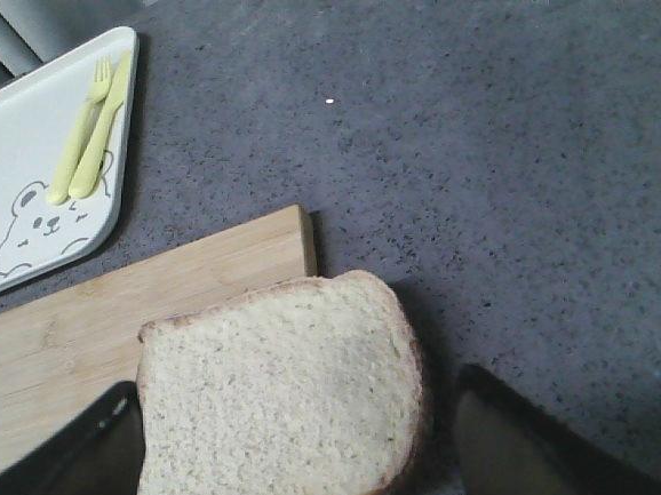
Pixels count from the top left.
**Question:** Pushed sideways the long way to the frame's border, which border does the cutting board seen at [18, 372] hit, left or right?
**Answer:** right

**Question:** Gust hitting the cutting board seen at [18, 372] on its centre-facing side: would it move right or left in the photo?
**Answer:** left

